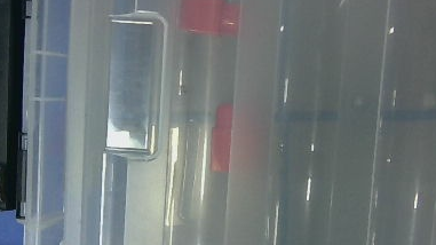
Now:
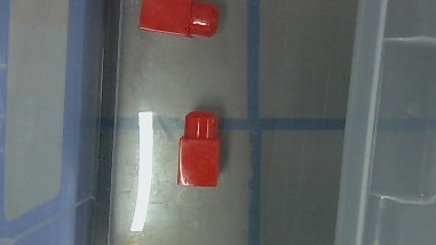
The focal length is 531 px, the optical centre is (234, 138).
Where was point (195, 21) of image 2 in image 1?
[224, 21]
